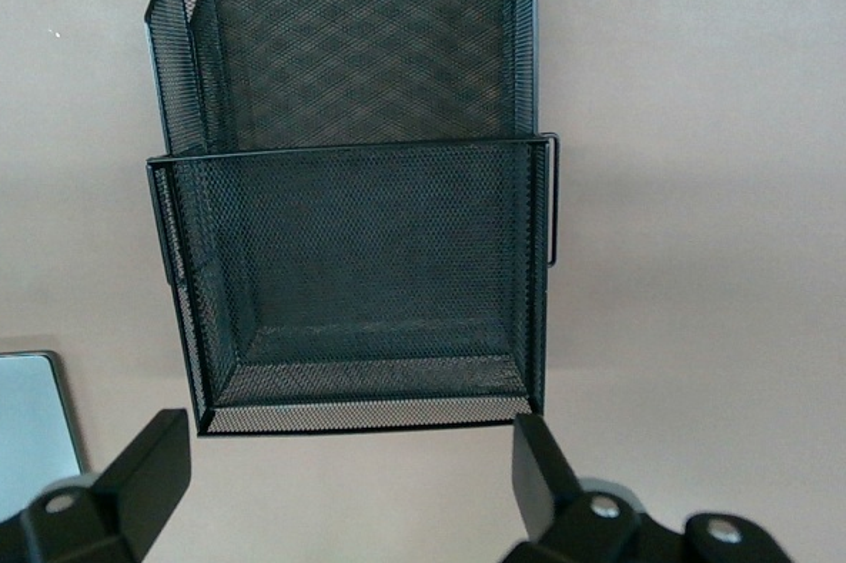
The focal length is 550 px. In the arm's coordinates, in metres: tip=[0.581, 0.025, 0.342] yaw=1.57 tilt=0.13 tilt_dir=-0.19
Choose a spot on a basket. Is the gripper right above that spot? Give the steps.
Basket: at (358, 284)
Going straight down, the gripper lands at: (385, 201)
Offset right in the image ≈ -0.026 m
Offset up in the image ≈ -0.078 m
Image right, in the arm's axes = (cos(yaw), sin(yaw)) = (cos(1.57), sin(1.57)) = (0.001, 1.000)
Image up, in the arm's axes = (-sin(yaw), cos(yaw)) = (-1.000, 0.001)
Move = offset right * image right + offset up * image up = -0.026 * (0.001, 1.000) + (-0.078) * (-1.000, 0.001) = (0.078, -0.026) m
New position = tip + move = (0.581, 0.025) + (0.078, -0.026) = (0.659, -0.001) m
Distance to move = sqrt(0.078^2 + (-0.026)^2) = 0.082 m
Lined up (within 0.02 m)? 0.082 >= 0.02, so no
